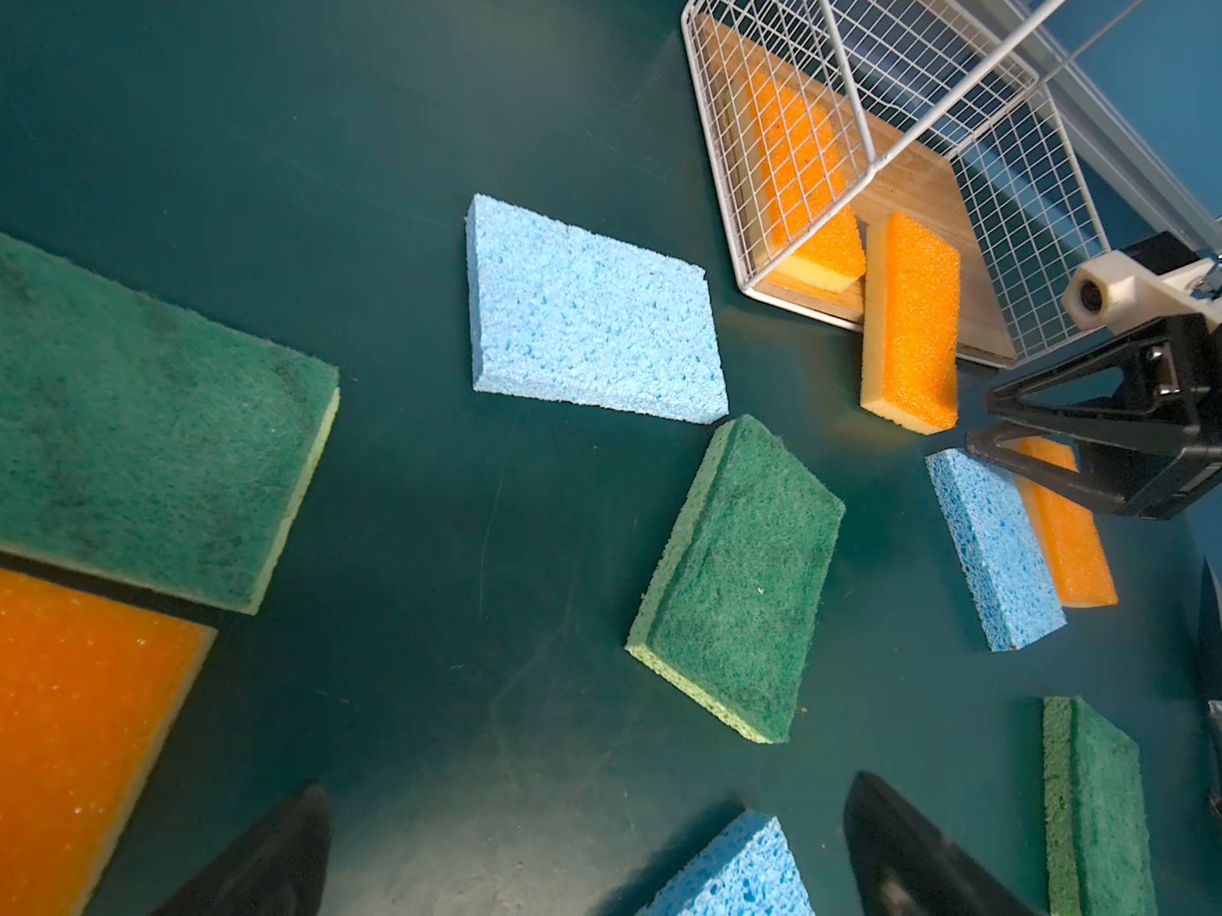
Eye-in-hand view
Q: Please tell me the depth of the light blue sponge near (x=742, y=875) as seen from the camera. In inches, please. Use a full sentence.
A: Looking through the camera, the light blue sponge near (x=742, y=875) is about 7.0in away.
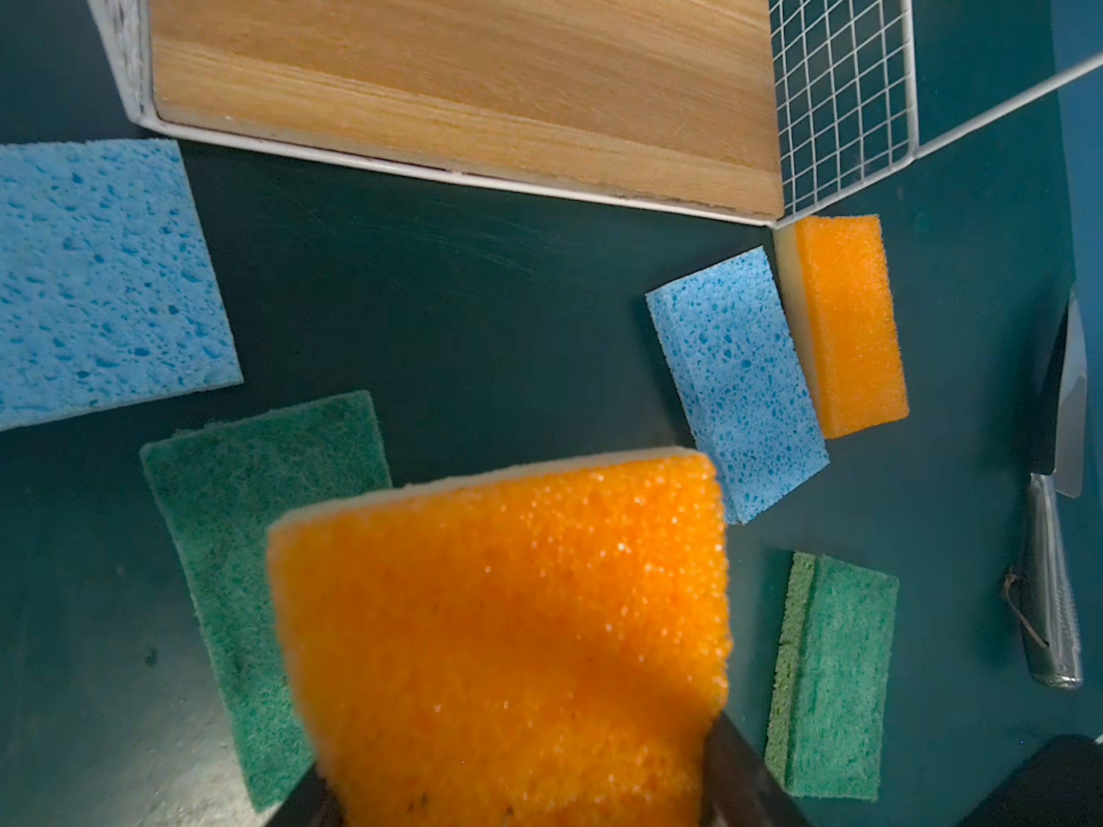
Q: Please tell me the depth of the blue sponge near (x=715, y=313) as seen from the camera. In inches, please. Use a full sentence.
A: Looking through the camera, the blue sponge near (x=715, y=313) is about 10.6in away.
